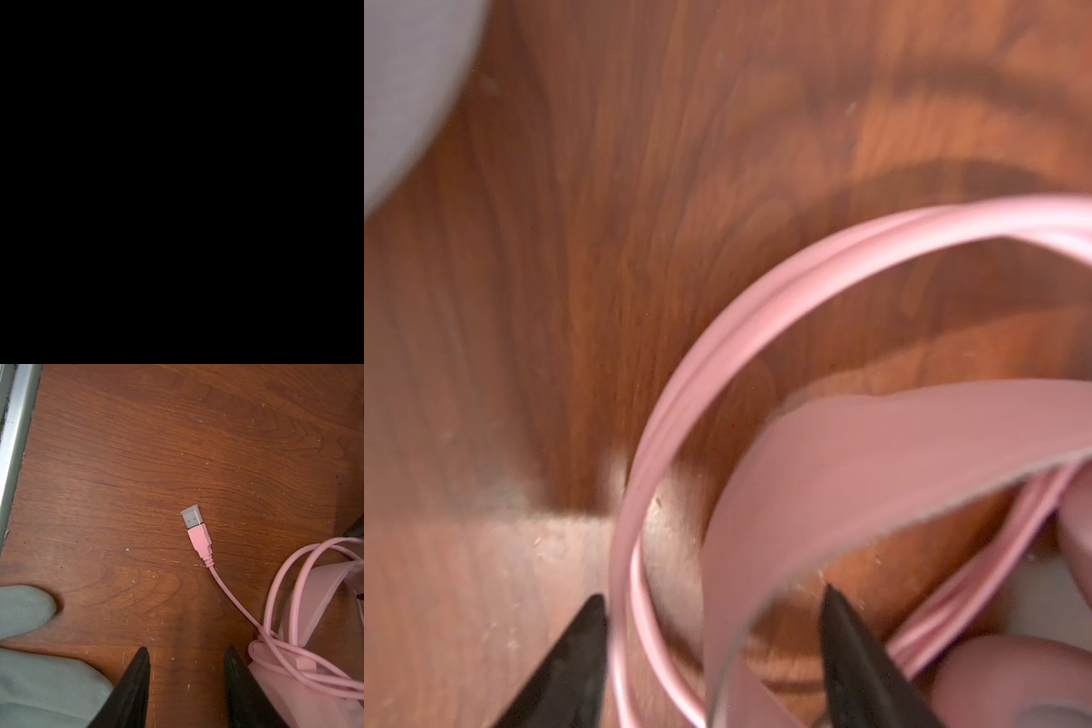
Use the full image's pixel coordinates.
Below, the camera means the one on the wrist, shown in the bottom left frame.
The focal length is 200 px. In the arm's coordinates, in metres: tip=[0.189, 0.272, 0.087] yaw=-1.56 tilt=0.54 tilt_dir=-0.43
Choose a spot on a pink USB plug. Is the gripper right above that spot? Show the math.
Pink USB plug: at (198, 534)
Where the gripper would land: (159, 606)
Gap right in the picture ≈ 0.036 m
Gap up in the picture ≈ 0.058 m
Picture right, in the arm's axes = (cos(yaw), sin(yaw)) = (cos(-1.56), sin(-1.56)) = (0.011, -1.000)
Picture up, in the arm's axes = (-sin(yaw), cos(yaw)) = (1.000, 0.011)
Move = gap right × picture right + gap up × picture up = 0.036 × (0.011, -1.000) + 0.058 × (1.000, 0.011) = (0.058, -0.035) m
Goal = tip + move = (0.189, 0.272) + (0.058, -0.035) = (0.247, 0.237) m
Length of the move = √(0.058² + (-0.035)²) = 0.068 m
Lined up (within 0.02 m)? 0.068 ≥ 0.02, so no
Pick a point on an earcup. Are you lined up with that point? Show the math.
Earcup: at (301, 666)
Where the gripper would land: (159, 606)
Gap right in the picture ≈ 0.090 m
Gap up in the picture ≈ -0.030 m
Picture right, in the arm's axes = (cos(yaw), sin(yaw)) = (cos(-1.56), sin(-1.56)) = (0.011, -1.000)
Picture up, in the arm's axes = (-sin(yaw), cos(yaw)) = (1.000, 0.011)
Move = gap right × picture right + gap up × picture up = 0.090 × (0.011, -1.000) + (-0.030) × (1.000, 0.011) = (-0.029, -0.090) m
Goal = tip + move = (0.189, 0.272) + (-0.029, -0.090) = (0.160, 0.182) m
Length of the move = √((-0.029)² + (-0.090)²) = 0.095 m
Lined up (within 0.02 m)? 0.095 ≥ 0.02, so no
